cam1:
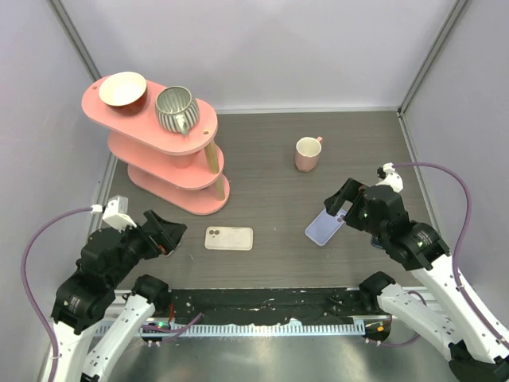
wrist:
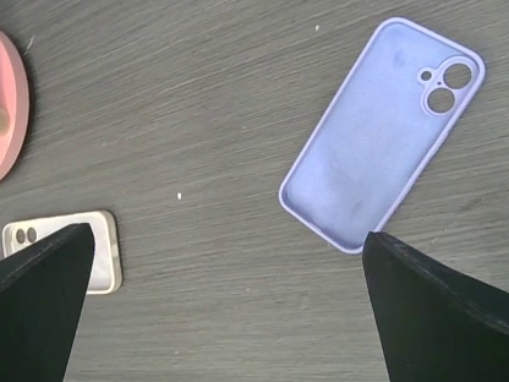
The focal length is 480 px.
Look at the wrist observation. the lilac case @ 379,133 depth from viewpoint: 32.4 cm
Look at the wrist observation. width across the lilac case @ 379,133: 7.7 cm
